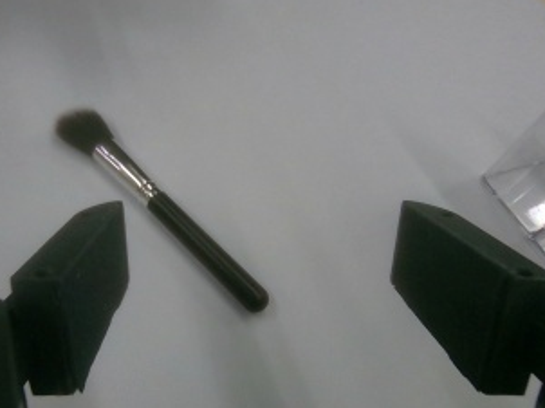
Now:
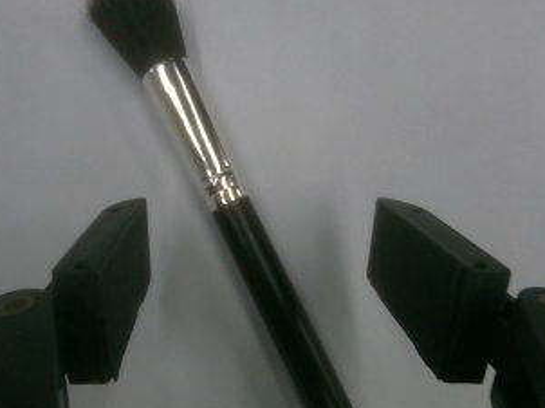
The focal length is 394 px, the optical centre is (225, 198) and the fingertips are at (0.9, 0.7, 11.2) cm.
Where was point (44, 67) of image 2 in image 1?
[33, 165]
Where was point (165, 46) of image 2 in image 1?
[100, 134]
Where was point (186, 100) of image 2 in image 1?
[117, 156]
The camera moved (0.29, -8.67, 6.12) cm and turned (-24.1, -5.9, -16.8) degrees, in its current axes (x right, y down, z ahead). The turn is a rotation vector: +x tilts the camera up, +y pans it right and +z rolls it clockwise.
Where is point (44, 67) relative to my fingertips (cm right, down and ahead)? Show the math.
Match in image 1: (33, 165)
Lens distortion: small
With the camera's turn undone = (33, 165) rotated by (24.1, 5.9, 16.8) degrees = (100, -70)
Shift in y = -70 − 67 = -137 px
Pixels from centre = -70 − 198 = -268 px
Depth = (focal length × move down − pixels from centre × move ahead) ÷ shift = (394 × (-8.67) − (-268) × 6.12) ÷ (-137) = (-3415.98 − (-1640.16)) ÷ (-137) = -1775.82 ÷ (-137) = 13.0 cm
Right of the camera = (x − centre x) × depth ÷ focal length = (44 − 225) × 13.0 ÷ 394 = -6.0 cm
Down from the camera = (y − centre y) × depth ÷ focal length = (67 − 198) × 13.0 ÷ 394 = -4.3 cm
Offset = (right, down, depth) − fingertips = (-6.0, -4.3, 13.0) − (0.9, 0.7, 11.2) = (-6.9, -5.0, 1.8) cm
Between the fingers? no
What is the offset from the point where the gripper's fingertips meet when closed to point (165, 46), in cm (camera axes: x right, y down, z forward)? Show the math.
Match in image 1: (100, 134)
Lens distortion: small
With the camera's turn undone = (100, 134) rotated by (24.1, 5.9, 16.8) degrees = (178, -90)
Shift in y = -90 − 46 = -136 px
Pixels from centre = -90 − 198 = -288 px
Depth = (focal length × move down − pixels from centre × move ahead) ÷ shift = (394 × (-8.67) − (-288) × 6.12) ÷ (-136) = (-3415.98 − (-1762.56)) ÷ (-136) = -1653.42 ÷ (-136) = 12.2 cm
Right of the camera = (x − centre x) × depth ÷ focal length = (165 − 225) × 12.2 ÷ 394 = -1.9 cm
Down from the camera = (y − centre y) × depth ÷ focal length = (46 − 198) × 12.2 ÷ 394 = -4.7 cm
Offset = (right, down, depth) − fingertips = (-1.9, -4.7, 12.2) − (0.9, 0.7, 11.2) = (-2.8, -5.4, 1.0) cm
Between the fingers? no
